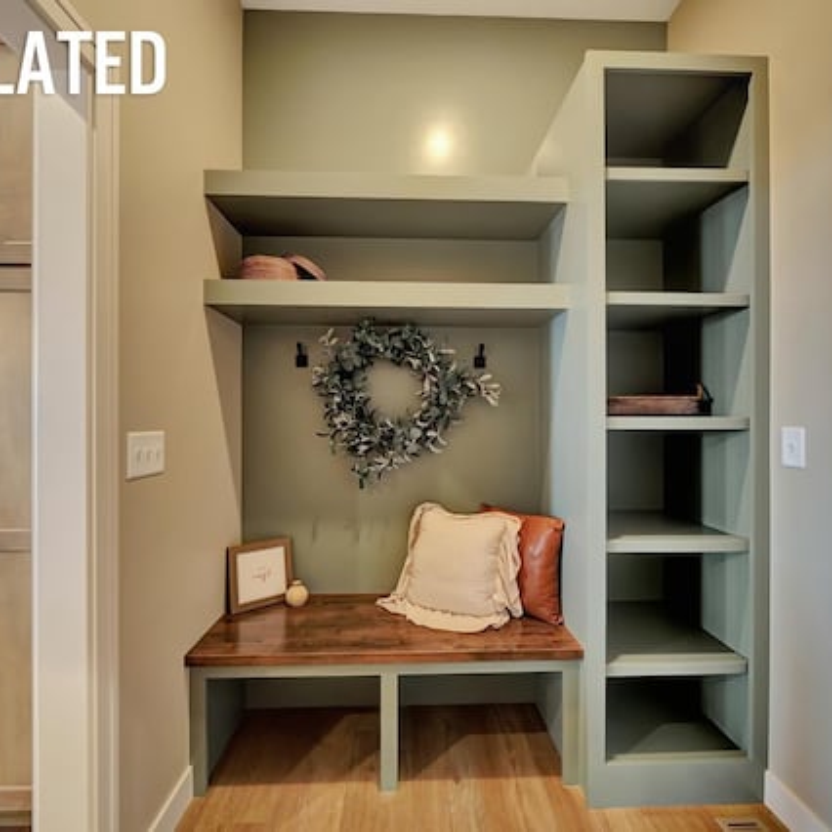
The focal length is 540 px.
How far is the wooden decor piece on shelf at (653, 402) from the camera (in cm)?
188.8
